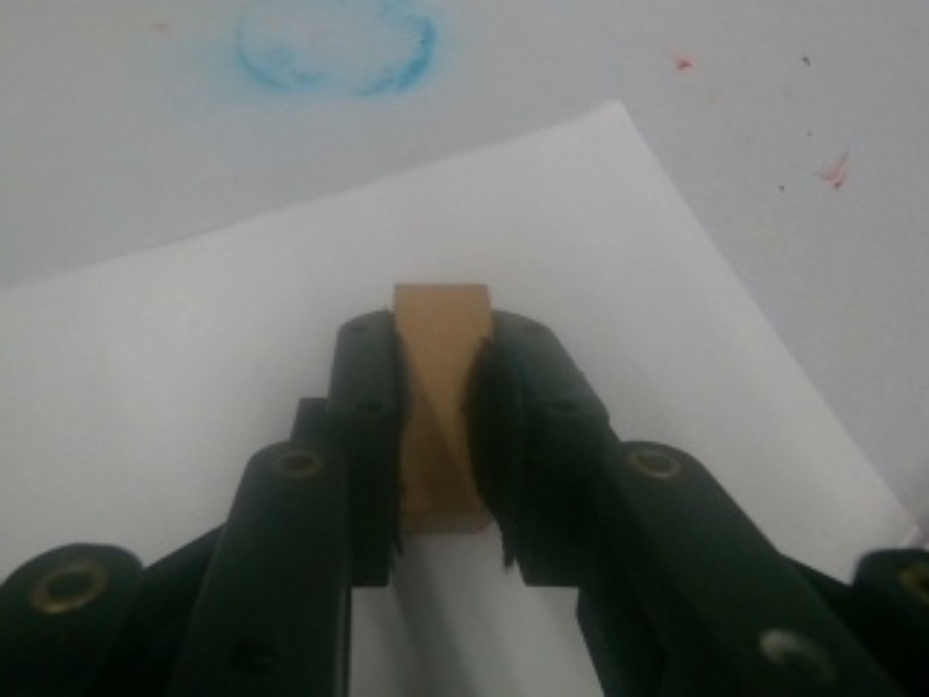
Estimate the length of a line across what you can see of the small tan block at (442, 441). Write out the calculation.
Actual size: about 3.8 cm
Opposite edges: (442, 286), (442, 530)
Apparent size = 530 - 286 = 244 px
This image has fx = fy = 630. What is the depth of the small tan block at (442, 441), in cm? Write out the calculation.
Distance from the camera = focal length * actual size / apparent size = 630 * 3.8 / 244 = 9.8 cm
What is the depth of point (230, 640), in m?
0.050
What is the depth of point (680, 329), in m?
0.124
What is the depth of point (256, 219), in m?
0.132
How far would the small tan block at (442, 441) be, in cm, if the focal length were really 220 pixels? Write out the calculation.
Distance from the camera = focal length * actual size / apparent size = 220 * 3.8 / 244 = 3.4 cm
